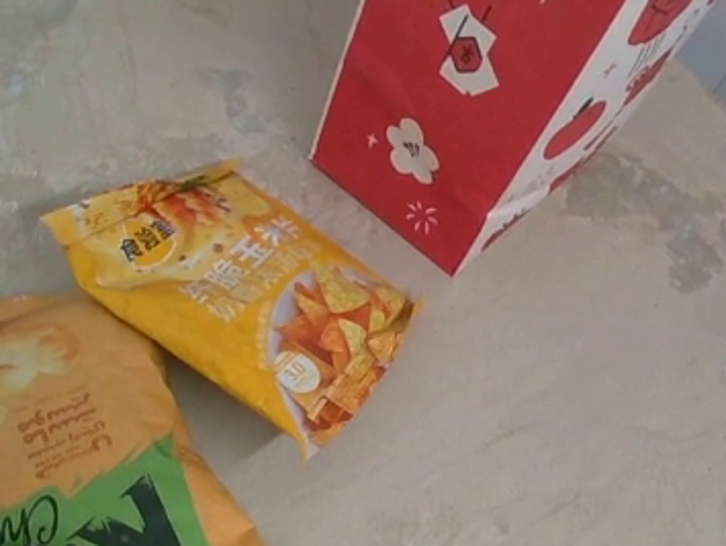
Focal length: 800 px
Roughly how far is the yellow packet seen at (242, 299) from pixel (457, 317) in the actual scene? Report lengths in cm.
around 13.2 cm
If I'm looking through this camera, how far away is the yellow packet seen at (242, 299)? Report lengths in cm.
around 35.3 cm
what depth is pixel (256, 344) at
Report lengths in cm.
around 33.8 cm
